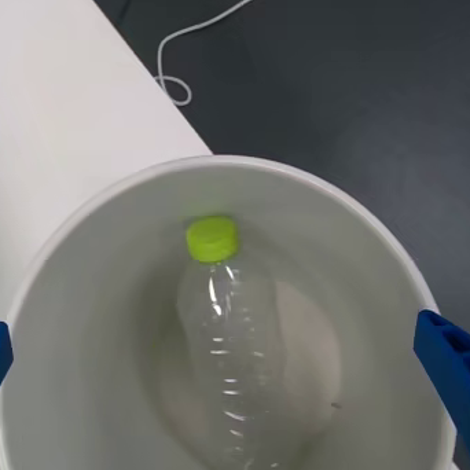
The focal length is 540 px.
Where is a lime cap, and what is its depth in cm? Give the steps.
Pixel: (217, 237)
Edge pixels: (187, 243), (238, 235)
Size in the image = √((238 - 187)² + (243 - 235)²) = 52 px
Physical size ≈ 3.1 cm
Distance from the camera = focal length × physical size / size in the image = 540 × 3.1 / 52 = 32.2 cm
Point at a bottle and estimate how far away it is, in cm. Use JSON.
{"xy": [228, 316], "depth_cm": 34.1}
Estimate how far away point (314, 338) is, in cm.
45.3
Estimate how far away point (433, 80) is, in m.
1.308
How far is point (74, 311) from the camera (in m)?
0.311
